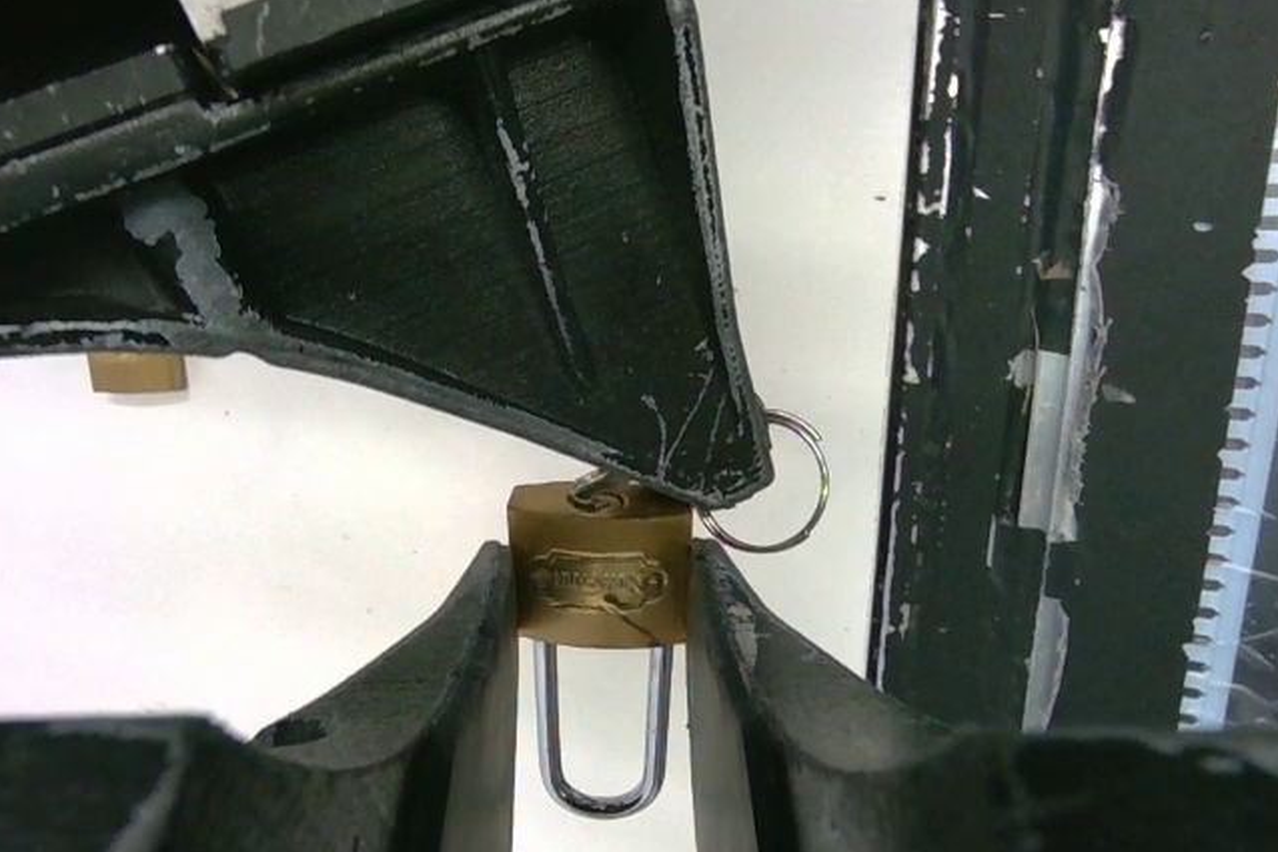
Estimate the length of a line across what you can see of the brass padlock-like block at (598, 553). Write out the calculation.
Actual size ≈ 2.6 cm
Edges: (596, 646), (600, 493)
Size in pixels = √((600 − 596)² + (646 − 493)²) = 153 px
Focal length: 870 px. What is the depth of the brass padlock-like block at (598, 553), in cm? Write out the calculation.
Distance = focal length × actual size / size in pixels = 870 × 2.6 / 153 = 14.8 cm
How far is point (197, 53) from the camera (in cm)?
8.0
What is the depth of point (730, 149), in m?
0.358
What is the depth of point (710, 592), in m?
0.117
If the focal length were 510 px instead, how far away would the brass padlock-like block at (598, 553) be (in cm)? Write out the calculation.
Distance = focal length × actual size / size in pixels = 510 × 2.6 / 153 = 8.7 cm
